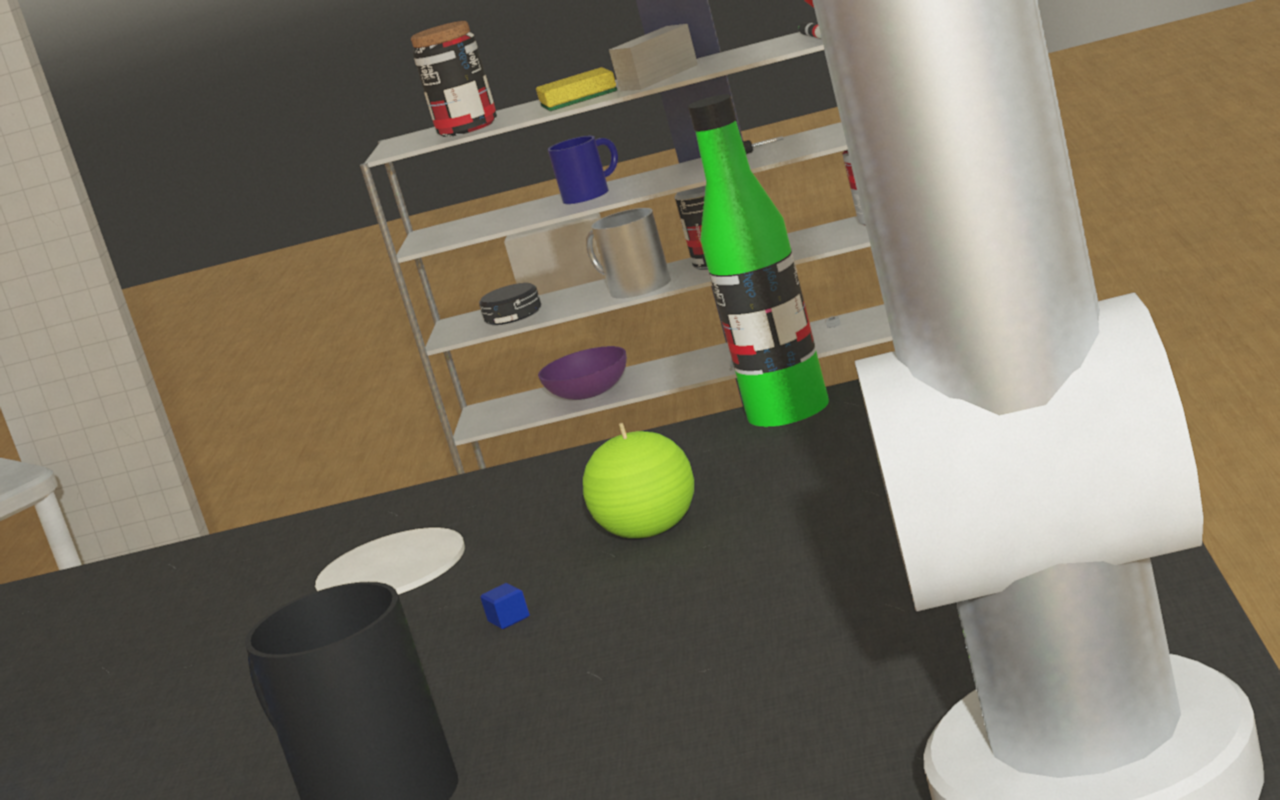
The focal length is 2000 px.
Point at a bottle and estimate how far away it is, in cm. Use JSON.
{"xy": [754, 278], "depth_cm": 138.4}
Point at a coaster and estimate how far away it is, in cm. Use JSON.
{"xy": [397, 560], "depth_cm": 135.4}
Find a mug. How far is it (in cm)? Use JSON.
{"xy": [350, 697], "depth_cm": 98.1}
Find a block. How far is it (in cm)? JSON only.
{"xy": [504, 606], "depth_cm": 120.6}
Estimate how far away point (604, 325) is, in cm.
425.0
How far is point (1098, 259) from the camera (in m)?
3.782
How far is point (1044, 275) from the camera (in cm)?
76.1
